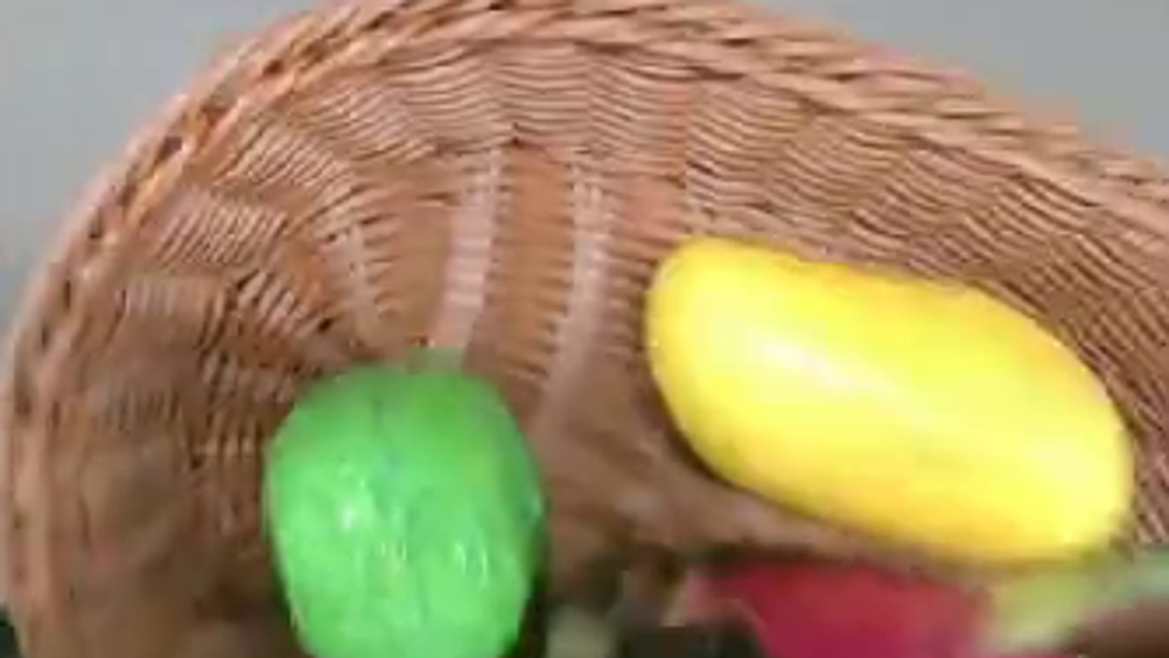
Starting at the middle of the photo, does the path to the yellow fruit at [901, 407] head away from or towards the right border?

towards

Would the yellow fruit at [901, 407] be on the left or right hand side of a person looking over the camera's shoulder?

right

